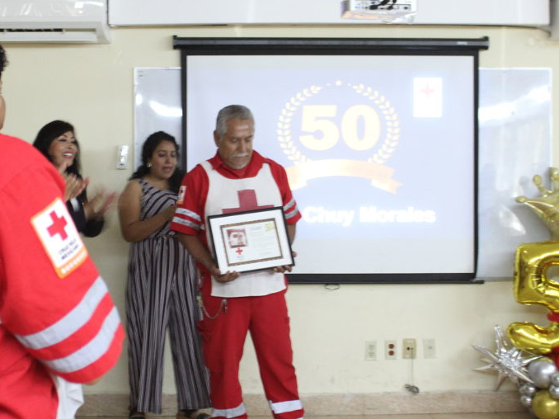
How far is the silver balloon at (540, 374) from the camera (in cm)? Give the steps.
Endpoints: (542, 356), (542, 388)
Actual span ~ 17.2 cm
Span in pixels = 388 - 356 = 32 px
Focal length ~ 710 px
Distance = focal length * actual span / span in pixels = 710 * 17.2 / 32 = 381.6 cm
